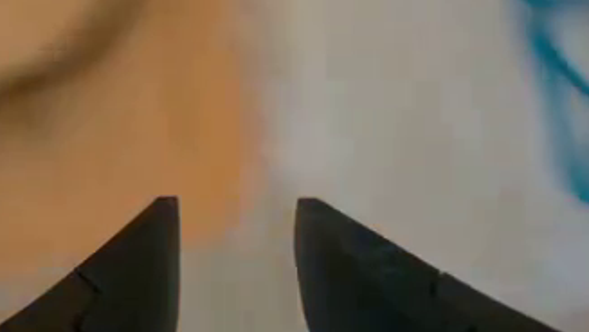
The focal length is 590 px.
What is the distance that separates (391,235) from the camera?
7.23 inches

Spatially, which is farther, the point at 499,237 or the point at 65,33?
the point at 499,237

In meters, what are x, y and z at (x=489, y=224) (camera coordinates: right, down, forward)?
(0.057, 0.017, 0.190)

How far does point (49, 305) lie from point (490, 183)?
15.4cm

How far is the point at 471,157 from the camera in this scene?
0.622 ft

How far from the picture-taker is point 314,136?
180 millimetres

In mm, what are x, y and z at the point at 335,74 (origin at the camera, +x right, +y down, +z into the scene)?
(12, -28, 182)

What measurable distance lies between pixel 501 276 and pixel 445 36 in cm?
7.4

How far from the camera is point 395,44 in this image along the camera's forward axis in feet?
0.61

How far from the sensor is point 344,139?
0.18 m

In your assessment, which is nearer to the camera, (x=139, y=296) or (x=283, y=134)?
(x=139, y=296)

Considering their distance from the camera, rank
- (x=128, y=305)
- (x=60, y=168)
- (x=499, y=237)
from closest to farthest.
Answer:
(x=128, y=305)
(x=60, y=168)
(x=499, y=237)

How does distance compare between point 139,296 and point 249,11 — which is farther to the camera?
point 249,11

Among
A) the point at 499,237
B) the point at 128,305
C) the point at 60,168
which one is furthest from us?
the point at 499,237

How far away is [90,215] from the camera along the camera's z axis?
16.5 centimetres

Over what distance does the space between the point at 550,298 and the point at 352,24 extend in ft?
0.33

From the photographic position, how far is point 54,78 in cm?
16.4

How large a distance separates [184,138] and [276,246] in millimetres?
42

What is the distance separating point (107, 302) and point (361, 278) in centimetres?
3.3

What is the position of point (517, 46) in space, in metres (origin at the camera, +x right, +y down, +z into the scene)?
(0.068, -0.038, 0.194)

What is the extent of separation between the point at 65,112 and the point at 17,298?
56mm

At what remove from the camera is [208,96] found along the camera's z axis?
17.4 centimetres

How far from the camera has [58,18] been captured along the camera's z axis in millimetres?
164
